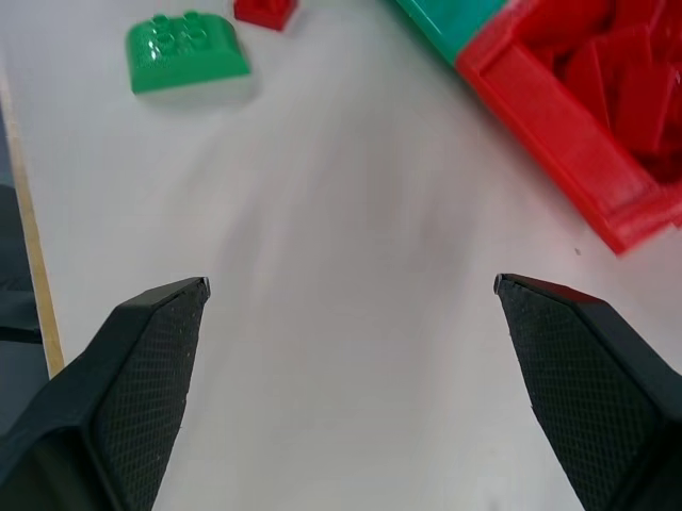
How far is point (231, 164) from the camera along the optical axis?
8.42 inches

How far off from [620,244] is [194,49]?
0.23 m

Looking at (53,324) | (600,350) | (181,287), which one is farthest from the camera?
(53,324)

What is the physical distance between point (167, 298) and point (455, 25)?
0.687 feet

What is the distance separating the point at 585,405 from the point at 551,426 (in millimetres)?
12

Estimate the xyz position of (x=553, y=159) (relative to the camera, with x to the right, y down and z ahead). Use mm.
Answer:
(111, -49, 213)

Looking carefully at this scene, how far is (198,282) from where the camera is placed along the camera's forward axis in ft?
0.33

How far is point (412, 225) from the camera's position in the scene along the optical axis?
8.31 inches

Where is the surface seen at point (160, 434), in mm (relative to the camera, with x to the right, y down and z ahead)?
(-31, 32, 73)

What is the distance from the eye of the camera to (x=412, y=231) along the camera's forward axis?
0.688ft

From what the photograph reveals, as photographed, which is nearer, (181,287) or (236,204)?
(181,287)

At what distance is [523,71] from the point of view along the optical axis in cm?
20.5

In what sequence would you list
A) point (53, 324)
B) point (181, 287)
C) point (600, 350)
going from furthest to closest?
point (53, 324) > point (181, 287) > point (600, 350)

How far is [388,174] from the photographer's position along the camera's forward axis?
222 millimetres

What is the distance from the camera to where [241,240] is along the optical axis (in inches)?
7.83

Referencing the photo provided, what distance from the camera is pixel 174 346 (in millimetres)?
82

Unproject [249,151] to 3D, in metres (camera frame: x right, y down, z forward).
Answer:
(-0.044, -0.054, 0.218)

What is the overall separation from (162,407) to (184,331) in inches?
0.69

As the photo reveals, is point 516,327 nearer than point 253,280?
Yes

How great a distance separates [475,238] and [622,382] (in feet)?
0.51

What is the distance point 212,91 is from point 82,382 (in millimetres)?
202

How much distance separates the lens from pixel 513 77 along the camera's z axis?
0.21m

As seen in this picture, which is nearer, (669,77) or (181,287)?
(181,287)
